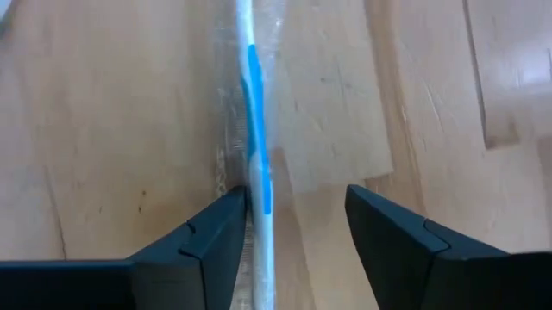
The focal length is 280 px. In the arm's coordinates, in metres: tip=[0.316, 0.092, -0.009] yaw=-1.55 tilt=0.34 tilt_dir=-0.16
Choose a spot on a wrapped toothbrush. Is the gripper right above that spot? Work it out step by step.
Wrapped toothbrush: at (256, 164)
Where the gripper would land: (300, 198)
Gap right in the picture ≈ -0.018 m
Gap up in the picture ≈ 0.014 m
Picture right, in the arm's axes = (cos(yaw), sin(yaw)) = (cos(-1.55), sin(-1.55)) = (0.021, -1.000)
Picture up, in the arm's axes = (-sin(yaw), cos(yaw)) = (1.000, 0.021)
Move = gap right × picture right + gap up × picture up = -0.018 × (0.021, -1.000) + 0.014 × (1.000, 0.021) = (0.014, 0.018) m
Target = tip + move = (0.316, 0.092) + (0.014, 0.018) = (0.330, 0.110) m
Length of the move = √(0.014² + 0.018²) = 0.023 m
Lined up (within 0.02 m)? 0.023 ≥ 0.02, so no
